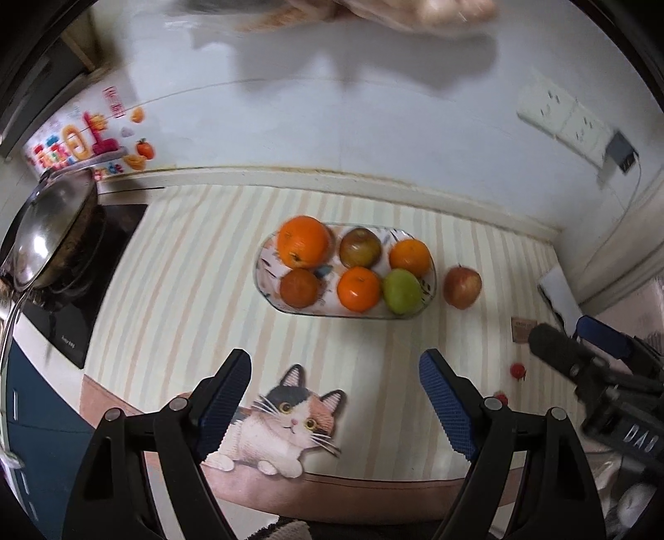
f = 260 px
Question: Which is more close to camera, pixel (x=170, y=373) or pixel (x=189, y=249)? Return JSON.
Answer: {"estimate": "pixel (x=170, y=373)"}

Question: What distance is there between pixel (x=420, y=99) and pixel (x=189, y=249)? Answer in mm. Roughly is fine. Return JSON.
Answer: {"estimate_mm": 459}

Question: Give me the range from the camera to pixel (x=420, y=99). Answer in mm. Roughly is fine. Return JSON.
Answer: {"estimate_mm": 283}

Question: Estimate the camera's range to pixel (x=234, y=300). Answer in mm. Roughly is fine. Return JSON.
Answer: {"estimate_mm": 372}

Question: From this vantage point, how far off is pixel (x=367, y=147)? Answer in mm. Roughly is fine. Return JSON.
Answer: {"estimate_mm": 382}

